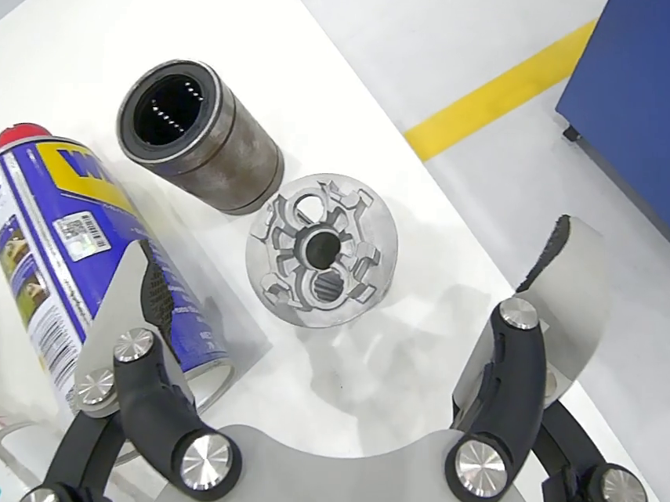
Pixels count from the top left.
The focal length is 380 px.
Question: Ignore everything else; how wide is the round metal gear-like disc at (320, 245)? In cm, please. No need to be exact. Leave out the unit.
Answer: 5

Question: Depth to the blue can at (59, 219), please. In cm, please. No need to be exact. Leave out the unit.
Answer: 16

